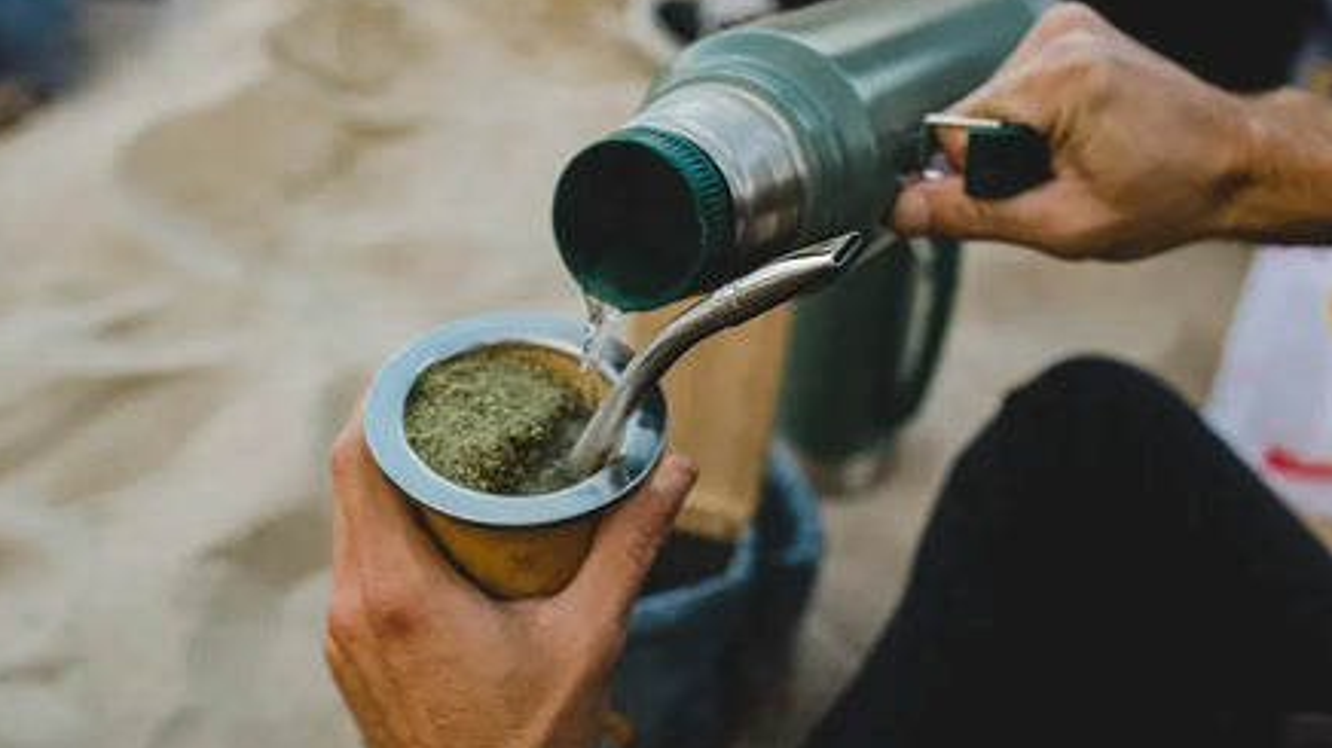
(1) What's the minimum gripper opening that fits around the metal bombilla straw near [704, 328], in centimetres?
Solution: About 1.2 centimetres.
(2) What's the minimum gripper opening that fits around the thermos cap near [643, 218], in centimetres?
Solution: About 6.6 centimetres.
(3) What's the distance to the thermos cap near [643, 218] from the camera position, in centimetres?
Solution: About 79.5 centimetres.
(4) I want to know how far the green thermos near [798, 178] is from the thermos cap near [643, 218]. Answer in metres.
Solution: About 0.065 metres.
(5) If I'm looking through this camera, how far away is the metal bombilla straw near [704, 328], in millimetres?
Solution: About 741 millimetres.
